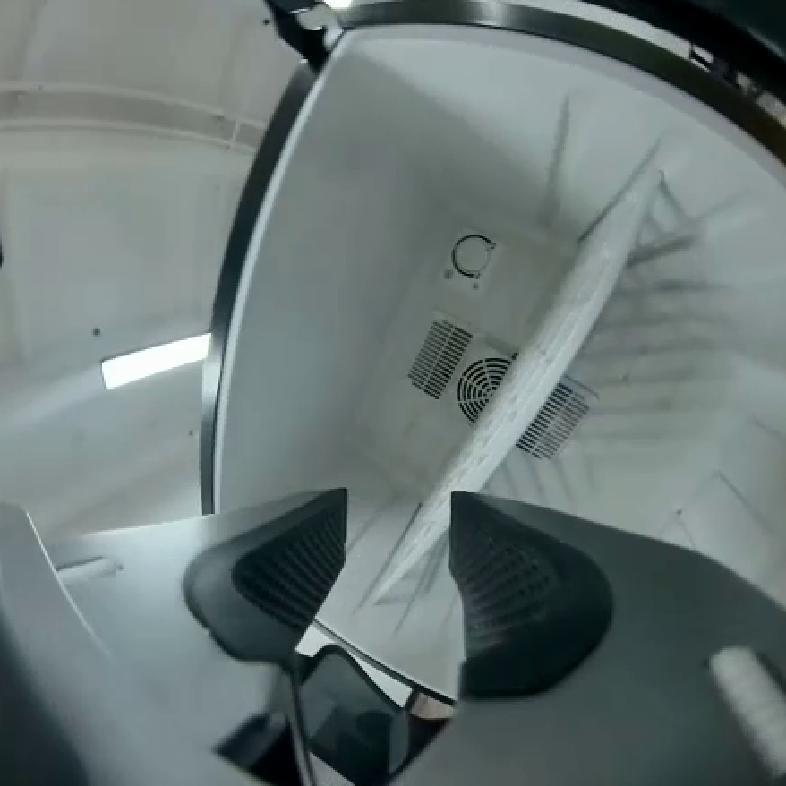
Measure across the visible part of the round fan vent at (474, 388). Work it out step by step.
Physical span ~ 6.7 cm
Edge pixels: (462, 409), (494, 357)
Span in the image = sqrt((494 - 462)**2 + (409 - 357)**2) = 61 px
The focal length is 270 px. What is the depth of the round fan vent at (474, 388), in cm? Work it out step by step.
Distance from the camera = focal length * physical span / span in the image = 270 * 6.7 / 61 = 29.7 cm
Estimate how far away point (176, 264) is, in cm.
171.9
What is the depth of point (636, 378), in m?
0.23
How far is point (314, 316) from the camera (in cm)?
18.8
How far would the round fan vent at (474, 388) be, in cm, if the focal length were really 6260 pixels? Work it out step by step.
Distance from the camera = focal length * physical span / span in the image = 6260 * 6.7 / 61 = 687.6 cm
